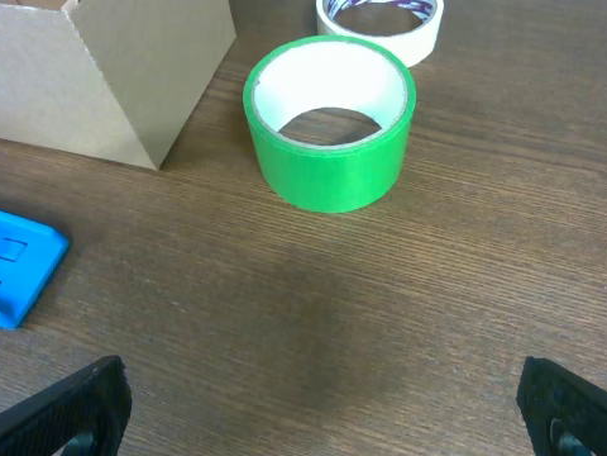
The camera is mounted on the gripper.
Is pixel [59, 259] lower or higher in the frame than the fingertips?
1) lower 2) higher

2

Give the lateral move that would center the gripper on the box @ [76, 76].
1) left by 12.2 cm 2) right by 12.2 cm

1

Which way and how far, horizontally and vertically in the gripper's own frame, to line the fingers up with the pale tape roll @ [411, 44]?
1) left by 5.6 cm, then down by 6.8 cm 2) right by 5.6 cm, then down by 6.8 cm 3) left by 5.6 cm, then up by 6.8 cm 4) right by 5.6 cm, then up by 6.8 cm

4

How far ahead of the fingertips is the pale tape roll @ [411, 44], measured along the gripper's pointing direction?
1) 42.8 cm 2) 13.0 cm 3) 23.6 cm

3

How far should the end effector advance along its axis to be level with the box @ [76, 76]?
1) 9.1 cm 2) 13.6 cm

2

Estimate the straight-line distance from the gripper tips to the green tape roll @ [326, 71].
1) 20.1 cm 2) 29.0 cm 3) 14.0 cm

1

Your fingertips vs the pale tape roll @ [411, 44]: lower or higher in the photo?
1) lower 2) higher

1

